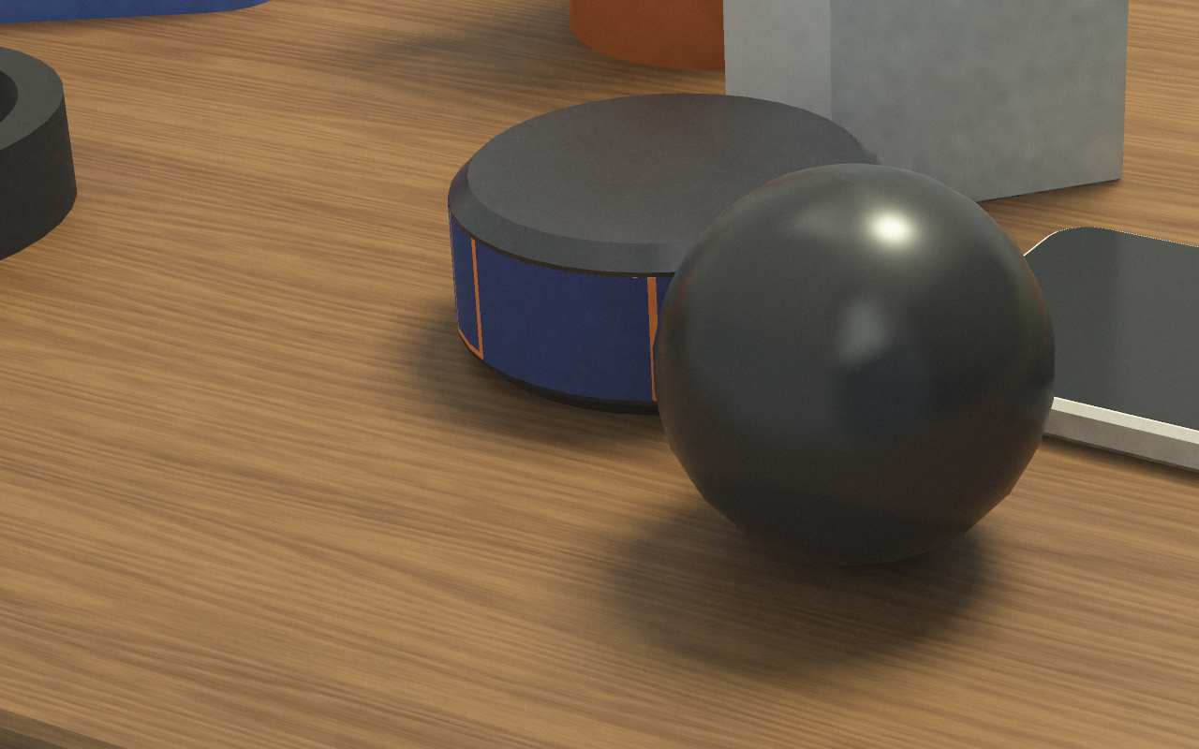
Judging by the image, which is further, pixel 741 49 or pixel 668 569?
pixel 741 49

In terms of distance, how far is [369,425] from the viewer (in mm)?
550

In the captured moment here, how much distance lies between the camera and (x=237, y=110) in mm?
704

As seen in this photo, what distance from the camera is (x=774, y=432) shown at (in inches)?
18.10

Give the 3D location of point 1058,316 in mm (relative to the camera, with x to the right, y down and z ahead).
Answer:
(88, -11, 559)

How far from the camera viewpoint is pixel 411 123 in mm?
691

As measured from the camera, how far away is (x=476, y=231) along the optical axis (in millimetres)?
550

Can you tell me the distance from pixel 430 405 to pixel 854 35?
124 mm

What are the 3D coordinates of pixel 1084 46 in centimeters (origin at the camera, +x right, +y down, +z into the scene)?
(10.3, -7.0, 62.2)

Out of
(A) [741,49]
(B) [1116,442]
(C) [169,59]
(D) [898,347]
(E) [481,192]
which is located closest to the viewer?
(D) [898,347]

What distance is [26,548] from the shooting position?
0.514 metres

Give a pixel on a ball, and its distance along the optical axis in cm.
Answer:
[854,363], 45.5 cm

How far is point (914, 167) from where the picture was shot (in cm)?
62.3

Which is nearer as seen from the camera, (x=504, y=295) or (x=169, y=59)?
(x=504, y=295)

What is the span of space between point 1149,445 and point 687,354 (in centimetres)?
9.8

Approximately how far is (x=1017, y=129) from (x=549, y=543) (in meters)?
0.175

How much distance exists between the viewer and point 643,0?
2.335ft
